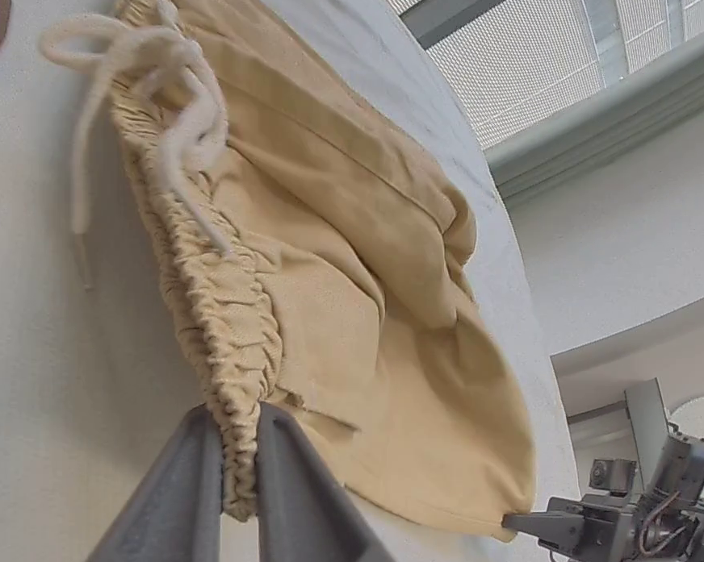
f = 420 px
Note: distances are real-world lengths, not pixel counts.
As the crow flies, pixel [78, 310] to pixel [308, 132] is 13.2 centimeters.
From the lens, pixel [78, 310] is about 12.6 centimeters away.
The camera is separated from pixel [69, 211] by 13.0 centimeters.
